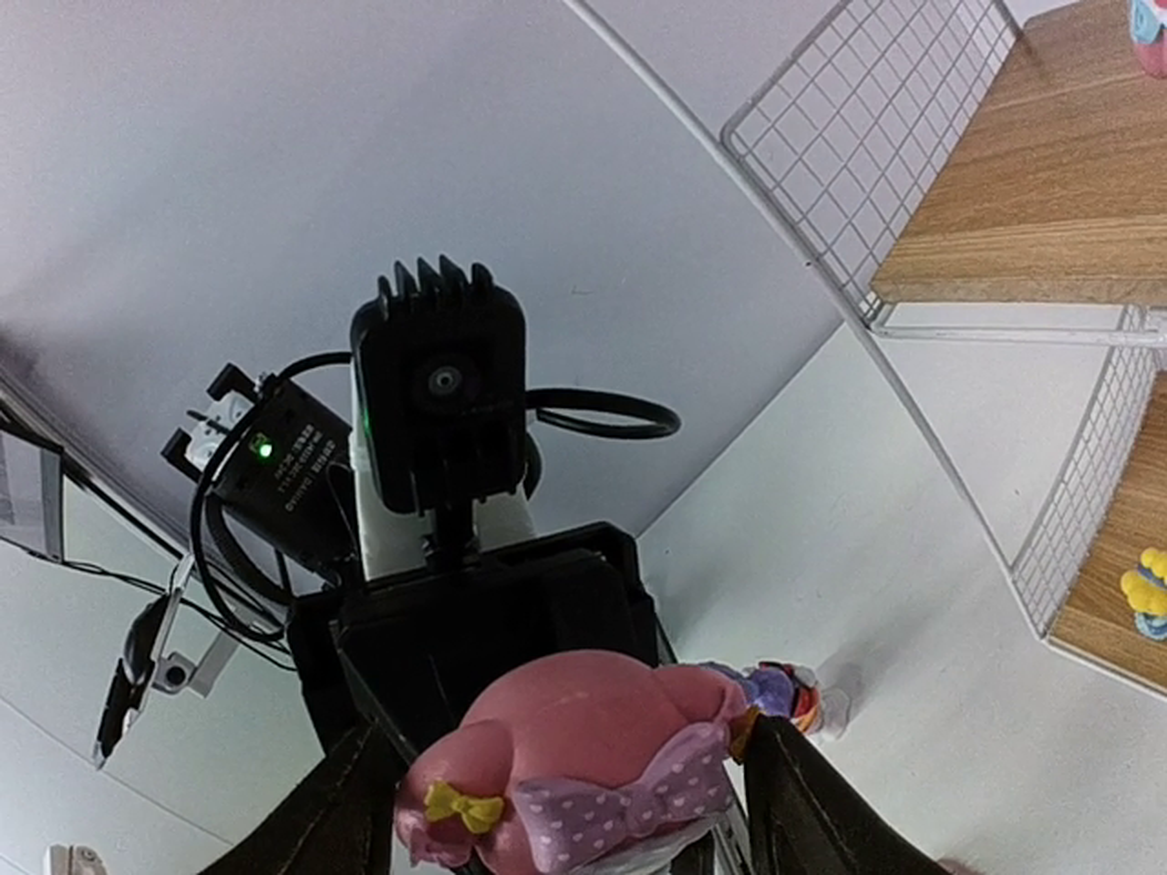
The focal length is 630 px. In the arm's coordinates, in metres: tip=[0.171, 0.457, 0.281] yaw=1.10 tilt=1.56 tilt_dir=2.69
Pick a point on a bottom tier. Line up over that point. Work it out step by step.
Bottom tier: pixel (1096, 620)
Where the gripper would land: below the picture
Offset right in the picture ~ 0.116 m
Offset up in the picture ~ 0.106 m
Picture right, in the arm's axes = (cos(yaw), sin(yaw)) = (cos(1.10), sin(1.10)) = (0.454, 0.891)
Picture up, in the arm's axes = (-sin(yaw), cos(yaw)) = (-0.891, 0.454)
Move = offset right * picture right + offset up * picture up = 0.116 * (0.454, 0.891) + 0.106 * (-0.891, 0.454) = (-0.042, 0.151) m
Target = tip + move = (0.171, 0.457) + (-0.042, 0.151) = (0.129, 0.608) m
Length of the move = sqrt((-0.042)**2 + 0.151**2) = 0.157 m
Lined up before moving (within 0.02 m)? 0.157 >= 0.02, so no
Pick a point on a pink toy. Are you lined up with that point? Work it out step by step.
Pink toy: pixel (580, 766)
Where the gripper would land: below the picture
Offset right in the picture ~ 0.016 m
Offset up in the picture ~ -0.014 m (measured in the arm's xy plane; from this camera angle, the point appears above the landing spot)
Picture right, in the arm's axes = (cos(yaw), sin(yaw)) = (cos(1.10), sin(1.10)) = (0.454, 0.891)
Picture up, in the arm's axes = (-sin(yaw), cos(yaw)) = (-0.891, 0.454)
Move = offset right * picture right + offset up * picture up = 0.016 * (0.454, 0.891) + (-0.014) * (-0.891, 0.454) = (0.020, 0.008) m
Target = tip + move = (0.171, 0.457) + (0.020, 0.008) = (0.191, 0.465) m
Length of the move = sqrt(0.020**2 + 0.008**2) = 0.022 m
Lined up (within 0.02 m)? 0.022 >= 0.02, so no
